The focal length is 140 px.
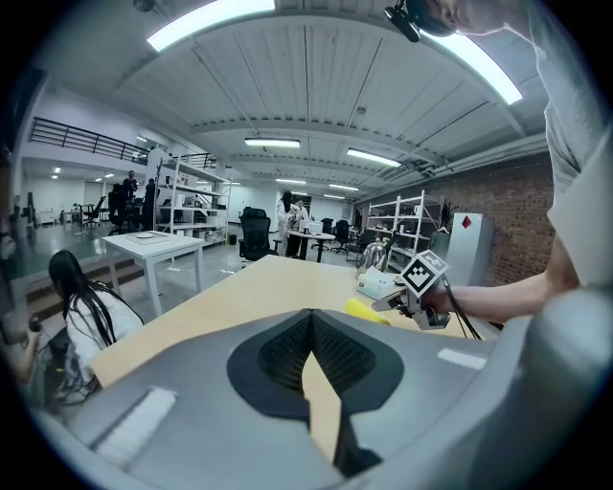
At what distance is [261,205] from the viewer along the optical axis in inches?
206.04

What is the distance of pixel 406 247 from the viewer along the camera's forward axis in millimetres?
3529

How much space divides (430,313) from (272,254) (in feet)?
7.03

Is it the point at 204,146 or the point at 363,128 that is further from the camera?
the point at 204,146

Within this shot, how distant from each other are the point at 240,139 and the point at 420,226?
15.043 feet

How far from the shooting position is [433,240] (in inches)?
85.47

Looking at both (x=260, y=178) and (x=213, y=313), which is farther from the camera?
(x=260, y=178)

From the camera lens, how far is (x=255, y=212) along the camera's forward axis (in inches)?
92.56

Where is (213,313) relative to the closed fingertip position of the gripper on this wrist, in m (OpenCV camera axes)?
(-0.277, 0.153, 0.231)

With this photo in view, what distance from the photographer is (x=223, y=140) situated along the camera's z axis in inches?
116.28

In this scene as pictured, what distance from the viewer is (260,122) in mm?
2226

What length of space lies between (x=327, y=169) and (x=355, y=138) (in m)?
2.22

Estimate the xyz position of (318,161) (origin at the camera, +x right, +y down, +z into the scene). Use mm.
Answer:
(322, -2445, 4076)

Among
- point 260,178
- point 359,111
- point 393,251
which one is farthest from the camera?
point 260,178

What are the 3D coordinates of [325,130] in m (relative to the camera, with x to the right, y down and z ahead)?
(0.312, -2.004, 2.230)

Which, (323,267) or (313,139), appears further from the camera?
(313,139)

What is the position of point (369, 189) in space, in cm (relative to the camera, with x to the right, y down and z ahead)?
(220.0, -187.2, 479.0)

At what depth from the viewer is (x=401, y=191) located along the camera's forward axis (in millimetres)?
4014

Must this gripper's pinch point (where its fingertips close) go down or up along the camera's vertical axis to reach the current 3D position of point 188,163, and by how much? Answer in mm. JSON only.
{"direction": "up", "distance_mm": 1590}

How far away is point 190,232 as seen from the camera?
255.7 centimetres

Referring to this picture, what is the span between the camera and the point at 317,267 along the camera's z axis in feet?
2.92

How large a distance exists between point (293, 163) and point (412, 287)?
4624 mm

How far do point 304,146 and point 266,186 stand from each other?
91.30 inches

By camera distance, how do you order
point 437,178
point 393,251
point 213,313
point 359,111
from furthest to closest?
1. point 393,251
2. point 437,178
3. point 359,111
4. point 213,313

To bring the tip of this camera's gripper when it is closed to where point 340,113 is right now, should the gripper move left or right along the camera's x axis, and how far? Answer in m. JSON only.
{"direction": "right", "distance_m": 0.530}

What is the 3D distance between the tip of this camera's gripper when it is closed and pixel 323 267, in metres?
0.81

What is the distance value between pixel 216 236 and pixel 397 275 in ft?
13.17
